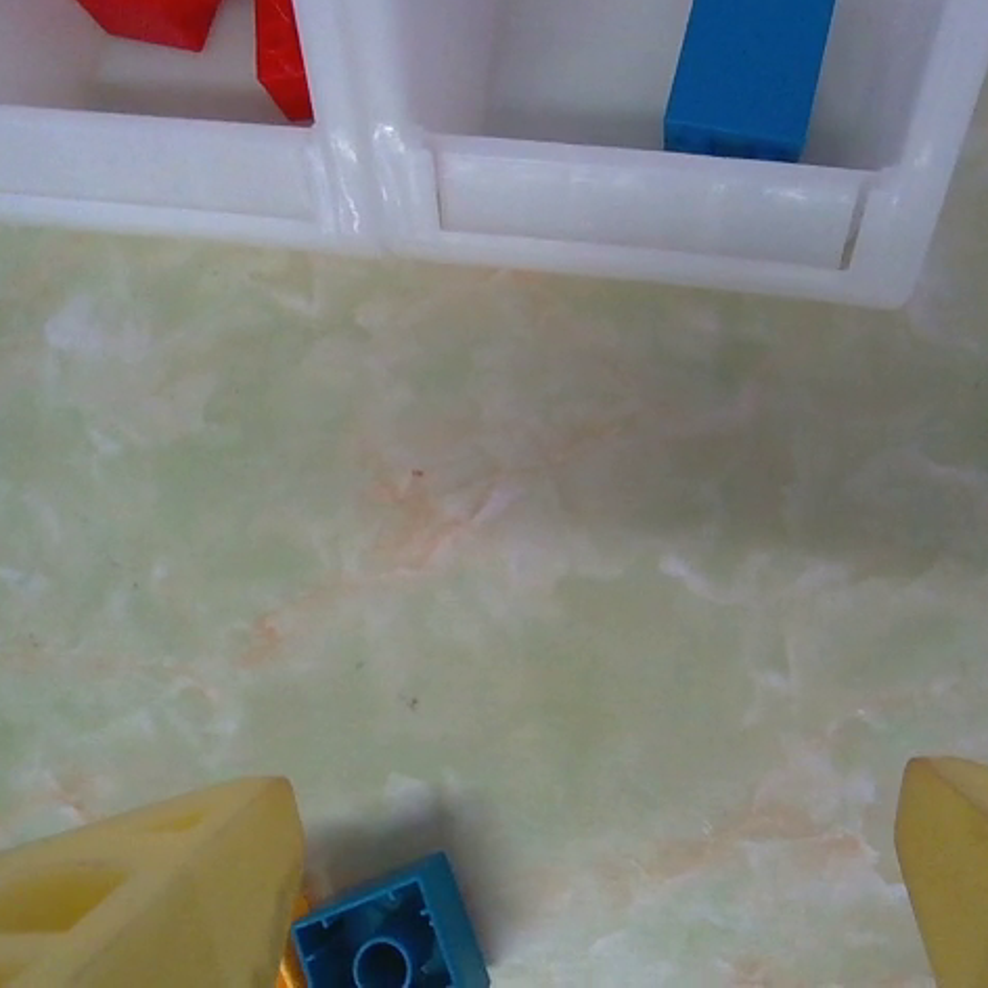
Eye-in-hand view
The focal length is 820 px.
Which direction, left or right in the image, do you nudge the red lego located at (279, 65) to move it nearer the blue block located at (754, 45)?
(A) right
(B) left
A
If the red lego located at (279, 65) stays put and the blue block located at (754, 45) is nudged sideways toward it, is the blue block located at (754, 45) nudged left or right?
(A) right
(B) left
B
